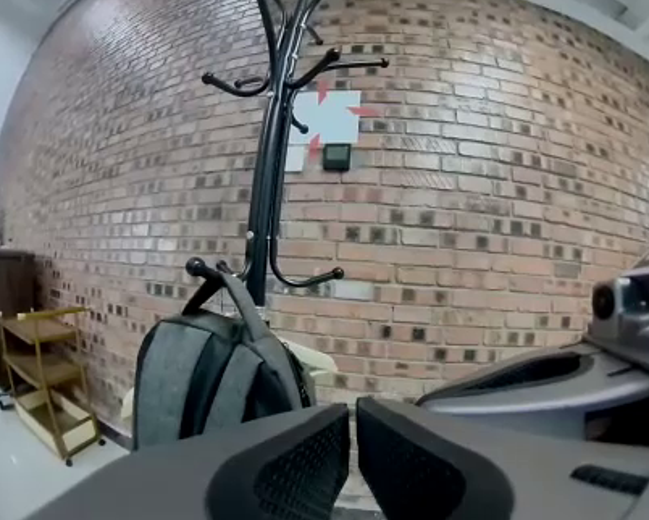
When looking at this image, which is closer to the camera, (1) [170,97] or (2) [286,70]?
(2) [286,70]

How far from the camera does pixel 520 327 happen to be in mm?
593

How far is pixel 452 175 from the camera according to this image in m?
0.664

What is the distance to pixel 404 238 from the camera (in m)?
0.687

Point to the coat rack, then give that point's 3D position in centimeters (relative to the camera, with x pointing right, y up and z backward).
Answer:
[267, 117], at (-9.6, 23.4, -37.3)

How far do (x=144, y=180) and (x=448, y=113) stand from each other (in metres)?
1.174

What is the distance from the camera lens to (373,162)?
2.349 ft

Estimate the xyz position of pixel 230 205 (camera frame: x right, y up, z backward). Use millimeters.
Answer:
(-321, 187, -812)

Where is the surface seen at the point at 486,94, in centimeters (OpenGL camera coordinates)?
(52.9, 58.2, -64.9)

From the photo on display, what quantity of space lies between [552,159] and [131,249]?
1618 mm

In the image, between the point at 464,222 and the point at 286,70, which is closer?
the point at 286,70

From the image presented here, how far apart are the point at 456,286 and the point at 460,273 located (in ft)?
0.135

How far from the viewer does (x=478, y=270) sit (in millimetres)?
634

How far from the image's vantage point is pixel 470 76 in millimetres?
662

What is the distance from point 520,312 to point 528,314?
0.102 ft

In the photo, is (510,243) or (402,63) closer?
(510,243)

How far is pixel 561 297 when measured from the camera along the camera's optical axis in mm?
566

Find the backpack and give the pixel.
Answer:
[212,375]

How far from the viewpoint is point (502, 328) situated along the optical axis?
60.7cm
